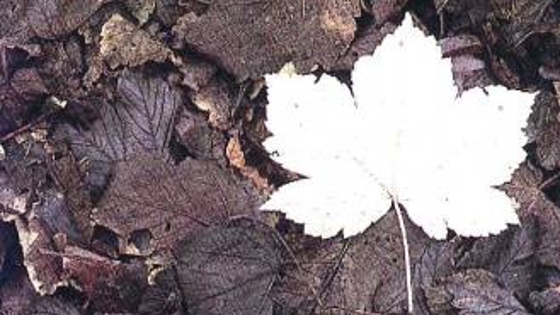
Operator: Depth reading at the white maple leaf at pixel (x=397, y=145)? Answer in mm. Roughly is fine.
Robot: 962 mm
Operator: I'd like the distance from the camera to the brown leaf at pixel (x=274, y=9). Answer in mm. Roughly is fine.
Robot: 977 mm
Operator: Give me the range from the camera to pixel (x=165, y=67). Answer in mm. Roughly is fine.
Robot: 982 mm
